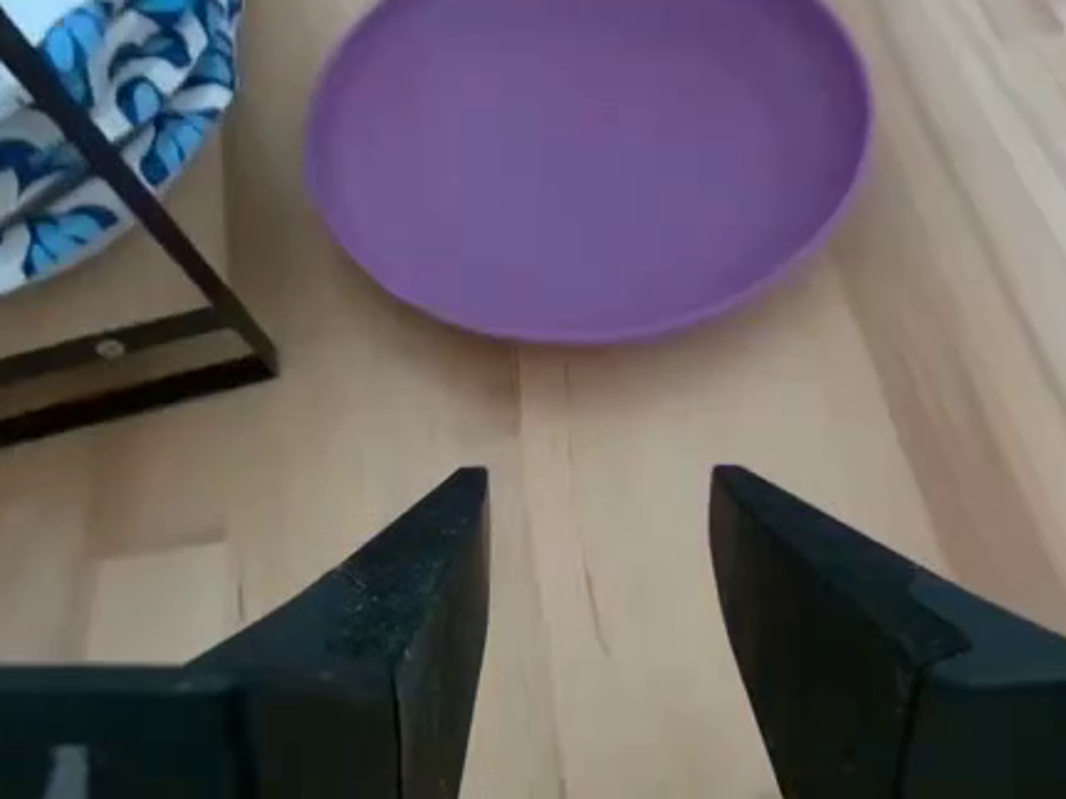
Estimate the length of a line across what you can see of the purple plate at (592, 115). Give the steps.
Physical size ~ 19.6 cm
Edge pixels: (310, 134), (869, 134)
Apparent size = 869 - 310 = 559 px
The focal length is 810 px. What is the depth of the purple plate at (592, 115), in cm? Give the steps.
Depth = focal length * physical size / apparent size = 810 * 19.6 / 559 = 28.4 cm
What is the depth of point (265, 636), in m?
0.062
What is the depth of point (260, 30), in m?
0.356
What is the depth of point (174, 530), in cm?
24.7
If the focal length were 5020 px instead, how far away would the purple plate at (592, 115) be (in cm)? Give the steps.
Depth = focal length * physical size / apparent size = 5020 * 19.6 / 559 = 176.0 cm
